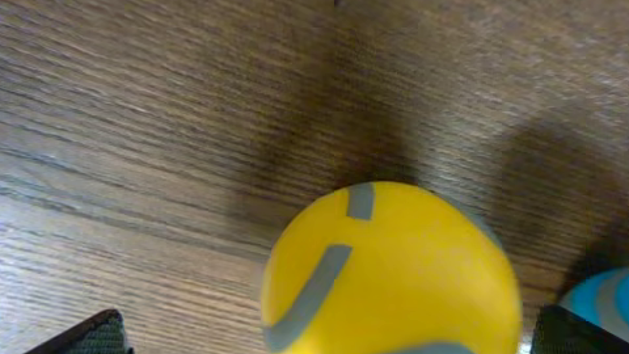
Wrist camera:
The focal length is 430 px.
distance camera to point (x=5, y=130)	4 inches
point (x=67, y=314) observed depth	5 inches
point (x=499, y=192) camera distance	5 inches
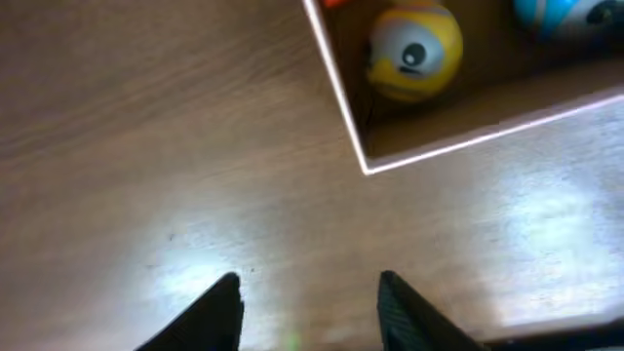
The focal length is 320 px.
distance camera to point (x=106, y=282)	13 inches
point (x=512, y=324) observed depth	12 inches
point (x=358, y=19) camera distance	9 inches
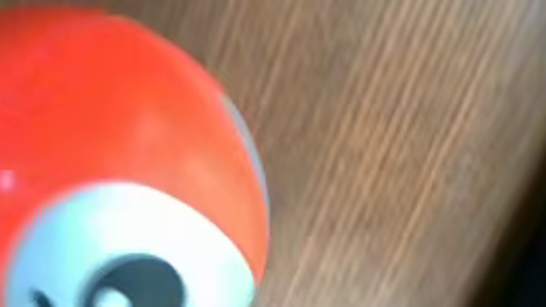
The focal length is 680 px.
distance camera to point (x=474, y=135)	6 inches
point (x=79, y=142) observed depth	3 inches
point (x=389, y=127) camera distance	6 inches
